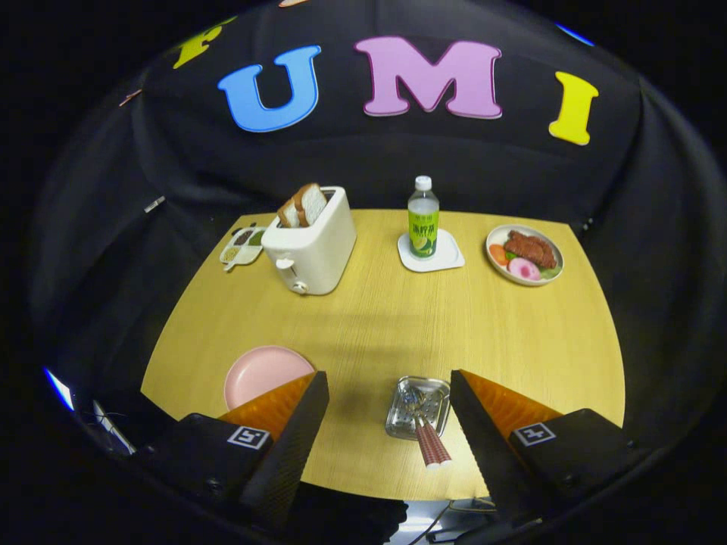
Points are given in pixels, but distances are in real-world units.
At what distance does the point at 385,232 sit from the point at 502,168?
1.279ft

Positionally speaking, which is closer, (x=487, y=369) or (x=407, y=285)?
(x=487, y=369)

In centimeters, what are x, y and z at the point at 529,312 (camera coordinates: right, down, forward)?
(31.4, 8.5, 39.0)

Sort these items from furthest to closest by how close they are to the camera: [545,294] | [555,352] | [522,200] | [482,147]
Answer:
1. [522,200]
2. [482,147]
3. [545,294]
4. [555,352]

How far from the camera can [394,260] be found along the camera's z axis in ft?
1.834

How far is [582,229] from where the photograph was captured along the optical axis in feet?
2.029

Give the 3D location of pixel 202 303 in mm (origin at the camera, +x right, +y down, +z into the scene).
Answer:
(-450, 92, 580)

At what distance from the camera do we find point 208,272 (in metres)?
0.675

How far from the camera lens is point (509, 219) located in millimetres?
594

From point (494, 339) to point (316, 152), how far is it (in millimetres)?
690

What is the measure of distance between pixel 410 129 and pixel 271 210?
590 millimetres

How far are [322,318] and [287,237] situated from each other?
192 millimetres

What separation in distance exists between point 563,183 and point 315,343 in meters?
0.821

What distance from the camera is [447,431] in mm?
281

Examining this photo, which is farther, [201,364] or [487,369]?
[201,364]

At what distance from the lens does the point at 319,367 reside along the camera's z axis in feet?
1.335

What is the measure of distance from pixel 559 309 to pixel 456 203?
466 millimetres

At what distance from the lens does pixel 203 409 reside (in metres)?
0.364

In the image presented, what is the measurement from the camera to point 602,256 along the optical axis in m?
0.578

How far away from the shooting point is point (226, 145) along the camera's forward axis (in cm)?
62.1

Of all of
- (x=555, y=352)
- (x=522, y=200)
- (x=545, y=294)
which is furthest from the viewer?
(x=522, y=200)

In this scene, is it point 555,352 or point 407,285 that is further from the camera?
point 407,285

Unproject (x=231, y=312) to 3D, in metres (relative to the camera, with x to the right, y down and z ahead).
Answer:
(-0.326, 0.106, 0.540)
